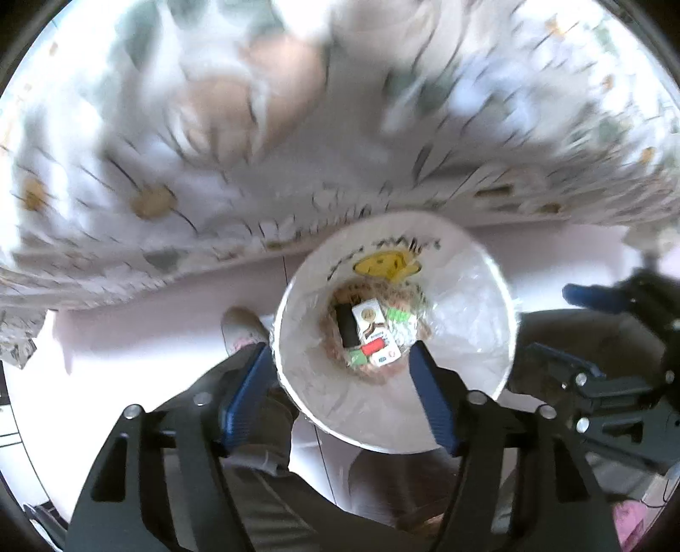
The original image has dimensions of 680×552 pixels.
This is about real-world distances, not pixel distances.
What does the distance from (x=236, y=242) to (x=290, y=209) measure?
0.195ft

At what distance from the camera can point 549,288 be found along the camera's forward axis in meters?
0.52

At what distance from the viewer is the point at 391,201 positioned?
19.5cm

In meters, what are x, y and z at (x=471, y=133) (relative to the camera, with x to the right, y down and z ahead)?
(0.057, -0.066, 0.091)

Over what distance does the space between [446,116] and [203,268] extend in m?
0.24

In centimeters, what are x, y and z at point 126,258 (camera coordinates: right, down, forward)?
(-14.4, -1.6, 12.8)

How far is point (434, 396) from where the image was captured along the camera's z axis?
0.270ft

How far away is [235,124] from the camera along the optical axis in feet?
0.21

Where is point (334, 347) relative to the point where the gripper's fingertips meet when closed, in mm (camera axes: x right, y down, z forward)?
(-16, 89, 359)

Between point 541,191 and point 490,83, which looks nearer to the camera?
point 490,83

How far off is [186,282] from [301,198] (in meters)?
0.49

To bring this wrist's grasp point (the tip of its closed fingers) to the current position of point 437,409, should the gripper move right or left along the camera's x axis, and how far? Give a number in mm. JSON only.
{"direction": "right", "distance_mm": 33}

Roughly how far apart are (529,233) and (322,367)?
0.60 meters

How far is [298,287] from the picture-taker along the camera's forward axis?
24.8cm

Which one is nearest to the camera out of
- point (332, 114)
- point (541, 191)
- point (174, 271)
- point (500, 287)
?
point (332, 114)

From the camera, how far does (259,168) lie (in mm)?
93

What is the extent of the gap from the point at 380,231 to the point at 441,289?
138 mm

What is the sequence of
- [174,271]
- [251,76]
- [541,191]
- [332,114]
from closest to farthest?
1. [251,76]
2. [332,114]
3. [541,191]
4. [174,271]

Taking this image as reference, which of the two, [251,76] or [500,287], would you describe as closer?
[251,76]

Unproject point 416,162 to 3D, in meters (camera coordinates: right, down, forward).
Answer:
(0.037, -0.060, 0.117)

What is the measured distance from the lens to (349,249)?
306mm

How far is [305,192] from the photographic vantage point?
0.436ft

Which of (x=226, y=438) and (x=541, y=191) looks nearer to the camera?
(x=226, y=438)

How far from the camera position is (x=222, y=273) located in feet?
1.69

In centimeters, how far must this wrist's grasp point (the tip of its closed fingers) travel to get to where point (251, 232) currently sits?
10.4

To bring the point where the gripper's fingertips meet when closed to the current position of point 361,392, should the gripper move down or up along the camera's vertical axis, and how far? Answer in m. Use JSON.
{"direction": "down", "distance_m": 0.134}

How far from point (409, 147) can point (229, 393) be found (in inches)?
4.79
